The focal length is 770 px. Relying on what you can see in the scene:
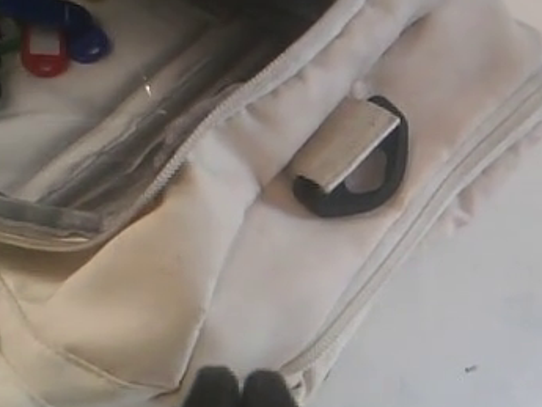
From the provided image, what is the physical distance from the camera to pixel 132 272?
9.50 inches

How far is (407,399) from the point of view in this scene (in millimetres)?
395

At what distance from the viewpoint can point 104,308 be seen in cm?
24.0

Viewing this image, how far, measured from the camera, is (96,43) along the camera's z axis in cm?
37.6

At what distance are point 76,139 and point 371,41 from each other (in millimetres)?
144

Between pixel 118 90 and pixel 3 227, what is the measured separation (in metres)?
0.139

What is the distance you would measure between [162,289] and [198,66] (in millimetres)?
176

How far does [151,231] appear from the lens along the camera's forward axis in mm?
242

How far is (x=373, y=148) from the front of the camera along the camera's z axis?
0.924 ft

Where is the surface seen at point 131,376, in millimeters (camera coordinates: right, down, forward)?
(-42, 52, 230)

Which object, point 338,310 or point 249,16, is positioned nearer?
point 338,310

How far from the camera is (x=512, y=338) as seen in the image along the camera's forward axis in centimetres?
42.7

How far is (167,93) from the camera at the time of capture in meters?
0.373

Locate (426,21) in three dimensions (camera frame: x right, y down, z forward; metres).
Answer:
(0.059, -0.070, 0.302)

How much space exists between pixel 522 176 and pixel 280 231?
264 mm

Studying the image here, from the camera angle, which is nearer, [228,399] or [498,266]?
[228,399]

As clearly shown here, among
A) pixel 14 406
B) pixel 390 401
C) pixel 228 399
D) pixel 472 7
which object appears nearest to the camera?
pixel 228 399

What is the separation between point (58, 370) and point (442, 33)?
187 mm

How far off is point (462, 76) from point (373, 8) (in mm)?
45

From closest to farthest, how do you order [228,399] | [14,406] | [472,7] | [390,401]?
1. [228,399]
2. [14,406]
3. [472,7]
4. [390,401]

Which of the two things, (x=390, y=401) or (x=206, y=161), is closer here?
(x=206, y=161)

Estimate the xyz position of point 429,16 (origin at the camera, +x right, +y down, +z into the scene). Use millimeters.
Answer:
(61, -72, 302)

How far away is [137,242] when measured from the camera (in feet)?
0.797
